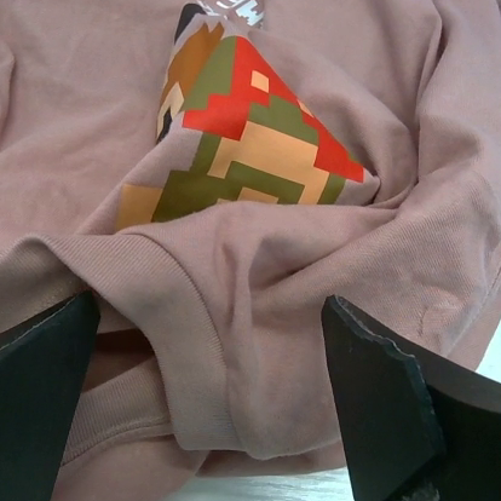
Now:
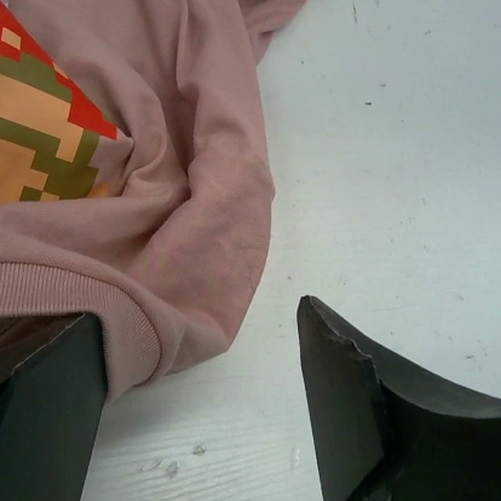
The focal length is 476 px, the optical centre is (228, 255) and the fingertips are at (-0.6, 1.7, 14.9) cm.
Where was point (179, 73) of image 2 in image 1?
[420, 101]
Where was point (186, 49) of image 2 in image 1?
[431, 72]
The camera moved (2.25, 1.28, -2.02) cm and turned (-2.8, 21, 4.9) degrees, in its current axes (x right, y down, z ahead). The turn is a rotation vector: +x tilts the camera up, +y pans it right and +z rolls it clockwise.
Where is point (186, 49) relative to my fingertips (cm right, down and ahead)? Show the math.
In image 1: (431, 72)
Lens distortion: small
With the camera's turn undone = (431, 72) rotated by (2.8, -21, -4.9) degrees = (232, 51)
Disparity in x = 232 - 186 = 46 px
Pixels from centre = 232 - 228 = 4 px
Depth = (focal length * move right - pixels from centre * move ahead) / disparity = (476 * 2.25 - 4 * (-2.02)) / 46 = (1071 - (-8.08)) / 46 = 1079.08 / 46 = 23.5 cm
Right of the camera = (x - centre x) * depth / focal length = (186 - 228) * 23.5 / 476 = -2.1 cm
Down from the camera = (y - centre y) * depth / focal length = (49 - 255) * 23.5 / 476 = -10.2 cm
Offset = (right, down, depth) - fingertips = (-2.1, -10.2, 23.5) - (-0.6, 1.7, 14.9) = (-1.5, -11.9, 8.6) cm
Would the fingertips close on that exact spot? no
